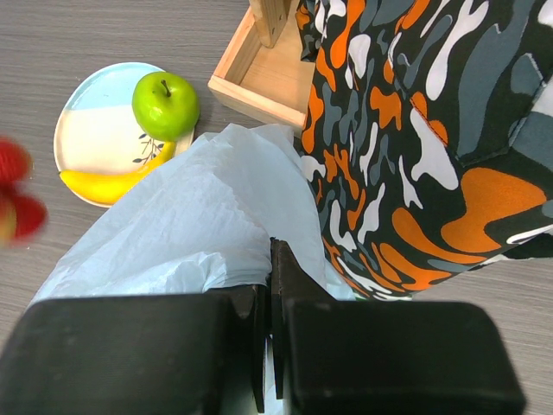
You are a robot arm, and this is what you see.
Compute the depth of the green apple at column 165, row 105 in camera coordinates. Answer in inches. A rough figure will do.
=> I'd say 15 inches.
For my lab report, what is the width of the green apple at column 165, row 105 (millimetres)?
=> roughly 76 millimetres
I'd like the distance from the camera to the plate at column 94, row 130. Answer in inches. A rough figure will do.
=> 19 inches from the camera.
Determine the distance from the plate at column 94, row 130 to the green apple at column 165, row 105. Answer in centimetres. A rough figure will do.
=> Straight line: 16 centimetres.
